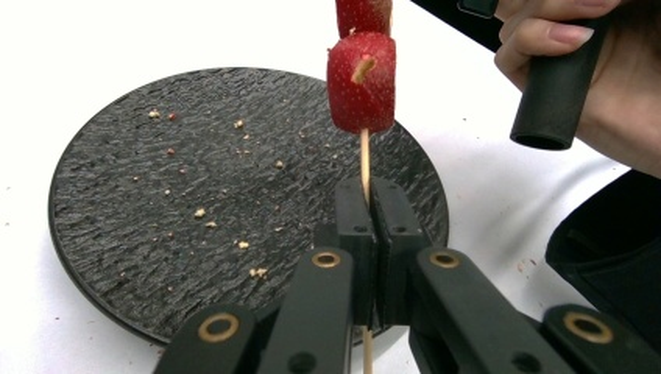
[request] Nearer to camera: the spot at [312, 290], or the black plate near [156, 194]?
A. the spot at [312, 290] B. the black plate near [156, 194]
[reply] A
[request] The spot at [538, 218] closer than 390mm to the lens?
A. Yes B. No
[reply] A
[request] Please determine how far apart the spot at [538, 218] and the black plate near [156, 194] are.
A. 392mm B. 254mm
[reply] B
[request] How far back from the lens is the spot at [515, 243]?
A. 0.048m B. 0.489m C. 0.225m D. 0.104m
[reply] C
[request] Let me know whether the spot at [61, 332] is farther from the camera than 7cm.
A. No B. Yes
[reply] B
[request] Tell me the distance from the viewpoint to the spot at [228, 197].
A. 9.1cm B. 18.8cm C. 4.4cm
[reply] B
